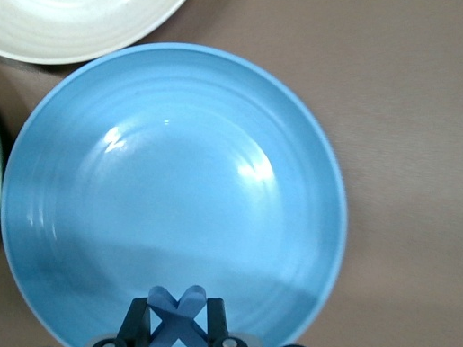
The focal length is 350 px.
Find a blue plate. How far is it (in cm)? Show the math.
Pixel: (172, 167)
Opposite edges: (2, 198), (343, 196)
Size in the image = √((343 − 2)² + (198 − 196)²) = 341 px
True size ≈ 19.4 cm
Depth = focal length × true size / size in the image = 350 × 19.4 / 341 = 19.9 cm
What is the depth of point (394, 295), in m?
0.221
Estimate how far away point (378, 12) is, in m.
0.204
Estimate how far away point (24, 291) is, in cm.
20.6
